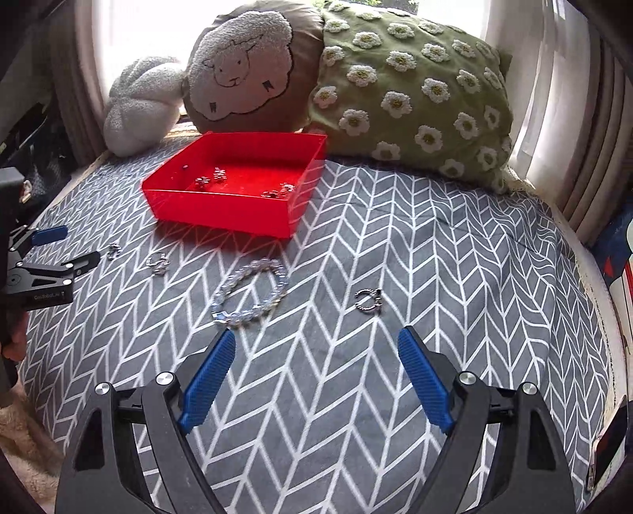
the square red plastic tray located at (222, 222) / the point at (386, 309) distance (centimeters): 19
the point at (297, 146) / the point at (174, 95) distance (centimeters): 39
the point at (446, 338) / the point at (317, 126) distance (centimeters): 36
